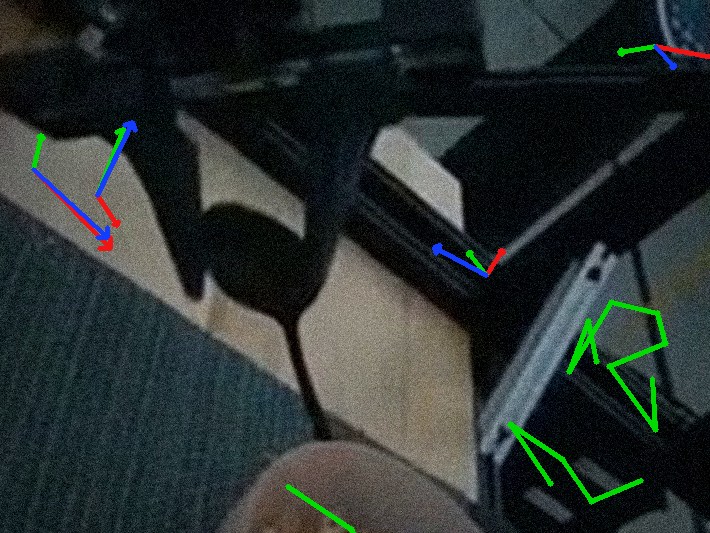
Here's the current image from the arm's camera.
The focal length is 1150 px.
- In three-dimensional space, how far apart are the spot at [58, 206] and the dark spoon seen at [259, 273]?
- 0.148 m
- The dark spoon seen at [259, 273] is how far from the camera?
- 0.443 m
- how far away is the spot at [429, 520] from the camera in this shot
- 0.494 m
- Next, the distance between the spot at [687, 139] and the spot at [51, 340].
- 0.399 m
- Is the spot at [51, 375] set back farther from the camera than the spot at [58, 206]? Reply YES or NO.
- NO
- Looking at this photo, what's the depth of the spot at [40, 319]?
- 0.488 m
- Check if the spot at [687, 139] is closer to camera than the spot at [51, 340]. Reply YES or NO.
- NO
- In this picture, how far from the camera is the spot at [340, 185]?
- 0.429 m
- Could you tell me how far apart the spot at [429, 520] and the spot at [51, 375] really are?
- 0.172 m
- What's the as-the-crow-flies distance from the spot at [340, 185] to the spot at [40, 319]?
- 0.151 m
